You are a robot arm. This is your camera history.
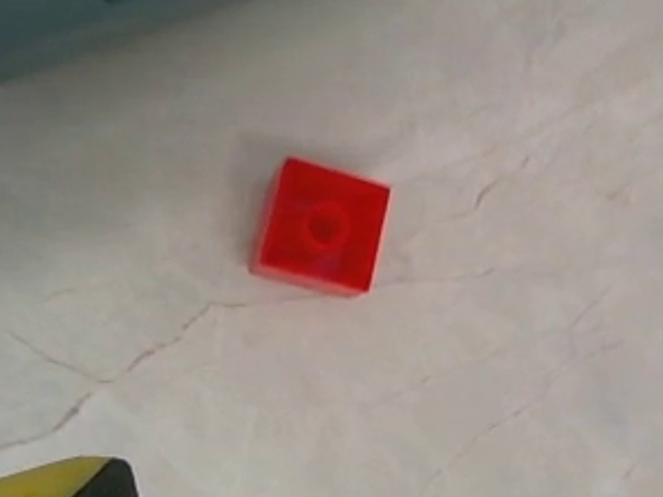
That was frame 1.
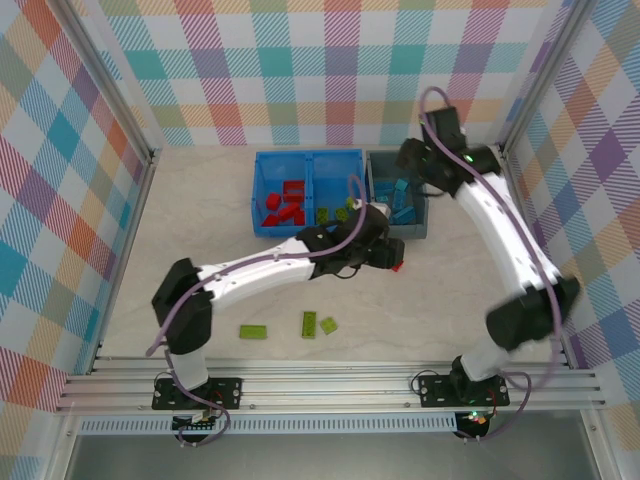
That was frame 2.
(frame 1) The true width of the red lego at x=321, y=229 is 0.034 meters.
